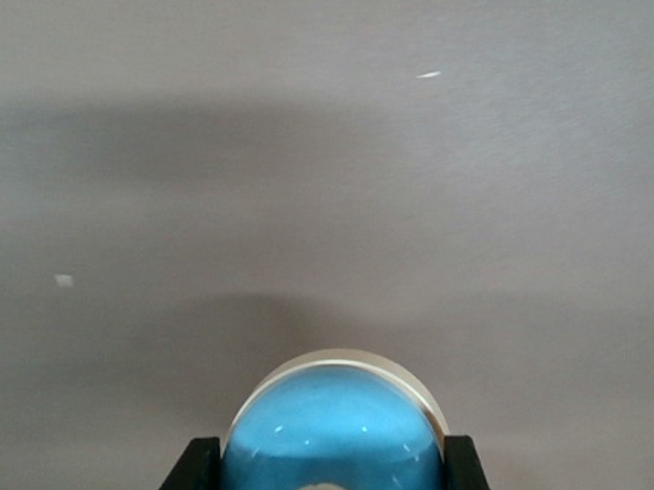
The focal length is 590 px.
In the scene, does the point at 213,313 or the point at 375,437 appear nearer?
the point at 375,437

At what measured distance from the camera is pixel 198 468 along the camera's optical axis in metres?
0.140

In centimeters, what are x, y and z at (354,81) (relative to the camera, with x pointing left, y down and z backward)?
(-1.1, -6.3, -22.7)

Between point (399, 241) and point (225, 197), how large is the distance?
7.2 cm

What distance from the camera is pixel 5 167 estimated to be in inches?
9.33

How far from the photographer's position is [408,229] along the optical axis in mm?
236

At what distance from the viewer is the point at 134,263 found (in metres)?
0.242

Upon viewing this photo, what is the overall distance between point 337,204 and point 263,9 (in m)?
0.079

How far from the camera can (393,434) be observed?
5.50 inches

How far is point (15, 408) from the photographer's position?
255 mm

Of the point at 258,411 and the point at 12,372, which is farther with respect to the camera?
the point at 12,372

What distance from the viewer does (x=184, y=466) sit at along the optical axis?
0.141 metres

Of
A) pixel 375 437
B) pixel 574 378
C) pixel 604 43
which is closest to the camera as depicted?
pixel 375 437

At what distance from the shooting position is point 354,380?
0.149 metres

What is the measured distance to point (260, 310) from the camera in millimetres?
244

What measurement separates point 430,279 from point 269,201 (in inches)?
2.85

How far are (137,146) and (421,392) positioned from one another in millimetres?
147

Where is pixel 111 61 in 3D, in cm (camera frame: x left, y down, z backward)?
(8.1, -7.0, -22.8)

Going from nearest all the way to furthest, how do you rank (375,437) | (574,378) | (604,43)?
(375,437)
(604,43)
(574,378)

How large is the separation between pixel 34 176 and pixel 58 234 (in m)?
0.024

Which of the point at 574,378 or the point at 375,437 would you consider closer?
the point at 375,437

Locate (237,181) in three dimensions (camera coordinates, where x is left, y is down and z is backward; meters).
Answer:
(0.035, -0.025, -0.235)

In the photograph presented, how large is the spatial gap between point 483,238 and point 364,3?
102 millimetres
